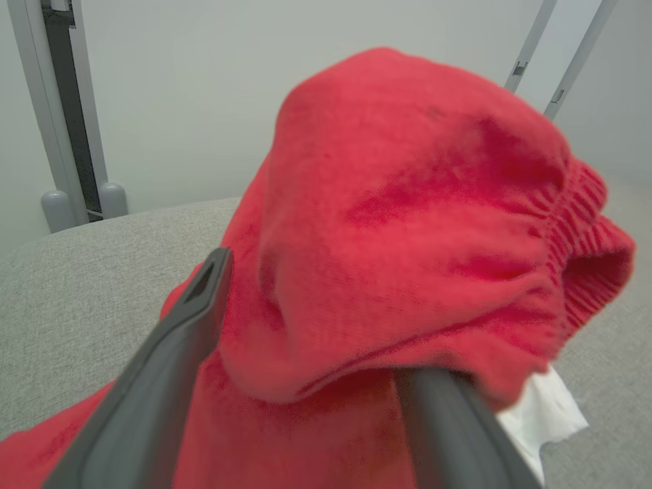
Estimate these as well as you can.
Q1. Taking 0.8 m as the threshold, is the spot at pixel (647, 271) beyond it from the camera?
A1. nope

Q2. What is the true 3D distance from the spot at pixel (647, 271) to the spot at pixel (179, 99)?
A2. 0.632 m

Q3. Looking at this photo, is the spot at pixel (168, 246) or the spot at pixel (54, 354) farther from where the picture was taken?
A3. the spot at pixel (168, 246)

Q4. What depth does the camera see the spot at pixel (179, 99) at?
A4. 0.494 m

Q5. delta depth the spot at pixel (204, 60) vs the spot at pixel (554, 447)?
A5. 0.300 m

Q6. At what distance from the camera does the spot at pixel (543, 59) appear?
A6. 0.901 m

